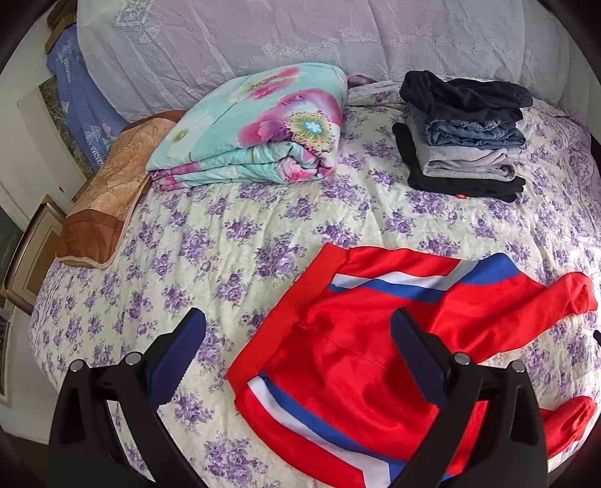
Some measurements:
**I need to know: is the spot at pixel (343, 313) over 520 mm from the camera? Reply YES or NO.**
NO

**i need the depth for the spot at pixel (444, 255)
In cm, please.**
29.1

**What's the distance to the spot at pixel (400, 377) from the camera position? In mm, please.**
199

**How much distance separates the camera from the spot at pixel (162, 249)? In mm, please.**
373

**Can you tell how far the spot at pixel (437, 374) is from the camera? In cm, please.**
6.2

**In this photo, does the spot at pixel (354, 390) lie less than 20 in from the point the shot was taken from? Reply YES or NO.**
YES

